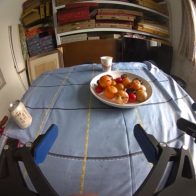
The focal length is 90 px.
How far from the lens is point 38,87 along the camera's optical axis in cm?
44.0

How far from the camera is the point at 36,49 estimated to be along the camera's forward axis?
1147mm

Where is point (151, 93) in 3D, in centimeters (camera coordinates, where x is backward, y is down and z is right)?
(-30.5, -1.8, 19.9)

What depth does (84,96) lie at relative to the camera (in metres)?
0.366

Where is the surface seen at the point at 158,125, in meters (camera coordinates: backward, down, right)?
(-0.236, 0.086, 0.188)

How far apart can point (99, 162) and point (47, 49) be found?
1.594m

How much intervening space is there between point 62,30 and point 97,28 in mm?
501

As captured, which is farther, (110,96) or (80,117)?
(110,96)

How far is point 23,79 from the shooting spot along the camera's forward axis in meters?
1.127

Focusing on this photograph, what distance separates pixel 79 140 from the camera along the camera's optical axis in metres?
0.221

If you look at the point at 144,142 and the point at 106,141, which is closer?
the point at 144,142

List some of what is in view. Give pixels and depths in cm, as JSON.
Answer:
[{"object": "paper cup", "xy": [106, 63], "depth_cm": 50.4}, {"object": "table", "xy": [73, 120], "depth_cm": 27.3}]

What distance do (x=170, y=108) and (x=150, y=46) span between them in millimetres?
1251

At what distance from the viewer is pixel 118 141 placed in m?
0.214

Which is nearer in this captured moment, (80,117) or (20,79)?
(80,117)

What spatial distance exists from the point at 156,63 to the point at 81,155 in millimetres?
1586

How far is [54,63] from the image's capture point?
1188mm

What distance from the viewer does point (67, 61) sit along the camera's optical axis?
124.9 cm
